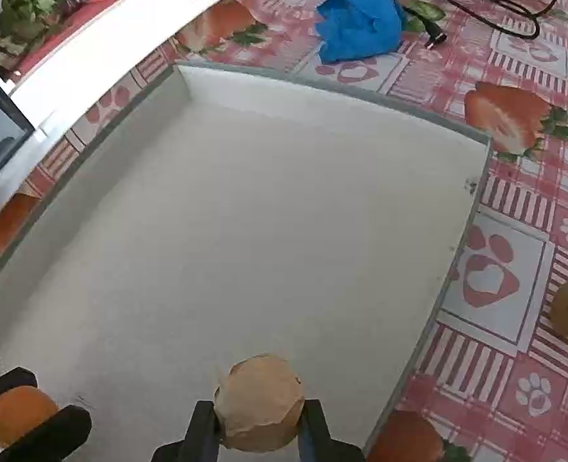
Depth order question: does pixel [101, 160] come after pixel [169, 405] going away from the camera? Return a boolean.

True

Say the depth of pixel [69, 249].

0.217 meters

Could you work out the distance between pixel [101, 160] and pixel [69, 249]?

0.058 meters

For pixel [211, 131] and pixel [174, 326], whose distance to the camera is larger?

Pixel [211, 131]

